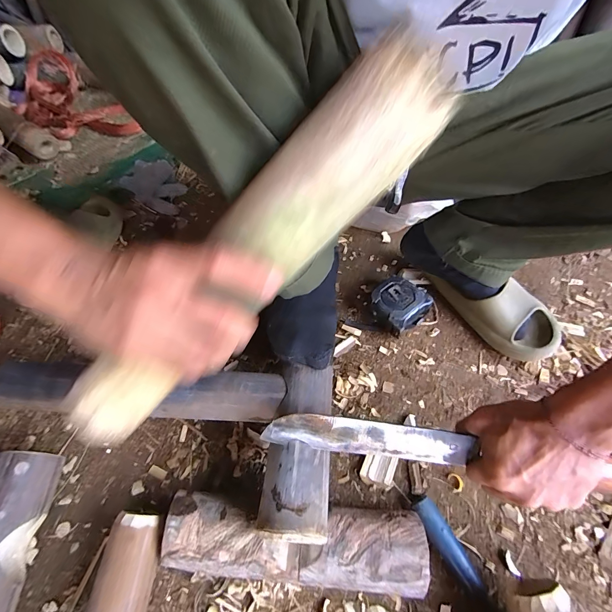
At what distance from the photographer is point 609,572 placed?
35.7 cm

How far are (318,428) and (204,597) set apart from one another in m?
0.223

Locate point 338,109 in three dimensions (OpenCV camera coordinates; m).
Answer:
(0.020, -0.121, 0.200)

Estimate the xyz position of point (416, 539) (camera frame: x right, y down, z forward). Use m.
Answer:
(0.114, 0.241, 0.336)

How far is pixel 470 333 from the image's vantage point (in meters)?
0.510

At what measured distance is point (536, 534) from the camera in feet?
1.239

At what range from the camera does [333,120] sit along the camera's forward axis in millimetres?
201

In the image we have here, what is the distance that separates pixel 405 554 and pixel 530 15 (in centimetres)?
44.8

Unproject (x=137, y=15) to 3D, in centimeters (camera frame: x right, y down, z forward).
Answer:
(-7.6, -13.2, 14.7)

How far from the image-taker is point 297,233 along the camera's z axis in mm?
217

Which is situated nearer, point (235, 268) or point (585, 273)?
point (235, 268)

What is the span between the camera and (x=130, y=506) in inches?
15.64

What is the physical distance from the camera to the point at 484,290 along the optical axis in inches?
19.08

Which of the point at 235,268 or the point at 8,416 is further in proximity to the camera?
the point at 8,416

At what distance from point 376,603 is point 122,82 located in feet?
1.654

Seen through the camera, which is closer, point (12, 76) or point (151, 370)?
point (151, 370)

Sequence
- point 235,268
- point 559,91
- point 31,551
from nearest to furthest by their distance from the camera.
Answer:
point 235,268 → point 559,91 → point 31,551

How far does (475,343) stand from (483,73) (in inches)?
14.71

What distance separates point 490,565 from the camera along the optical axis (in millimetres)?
367

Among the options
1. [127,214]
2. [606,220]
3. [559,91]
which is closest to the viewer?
[559,91]

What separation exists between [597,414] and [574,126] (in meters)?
0.252

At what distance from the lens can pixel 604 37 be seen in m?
0.288

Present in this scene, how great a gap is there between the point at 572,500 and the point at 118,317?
0.377 meters
